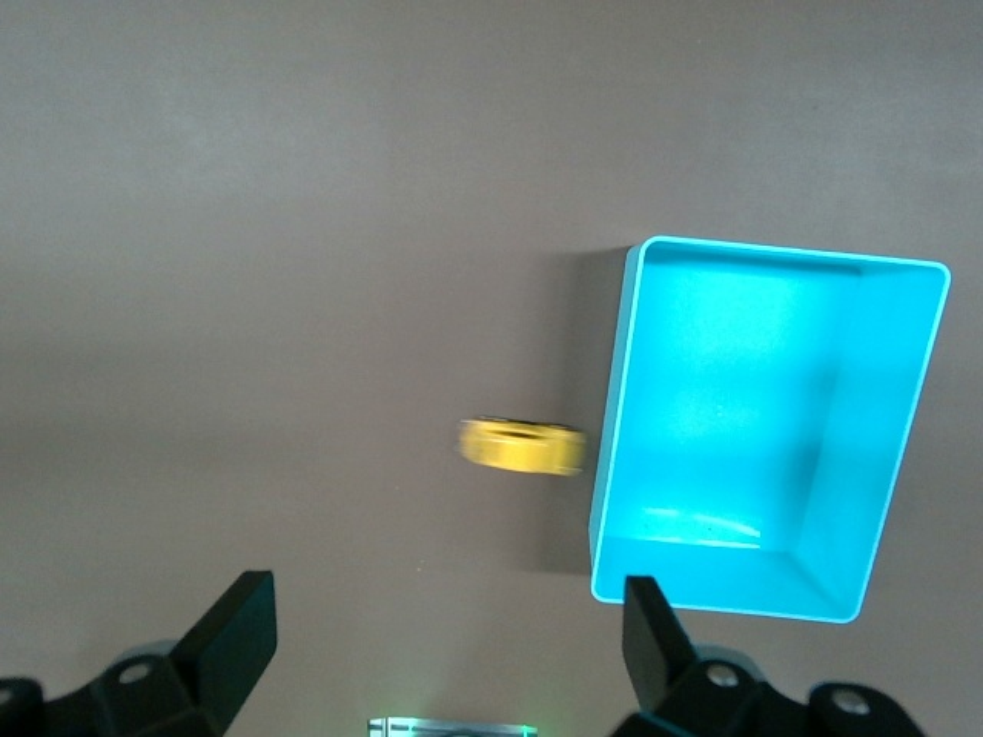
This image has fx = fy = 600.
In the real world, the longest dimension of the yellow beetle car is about 125 mm.
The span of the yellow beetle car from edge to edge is 48 mm.
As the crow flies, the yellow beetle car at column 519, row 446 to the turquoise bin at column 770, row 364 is 255 mm.
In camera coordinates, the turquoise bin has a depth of 573 mm.
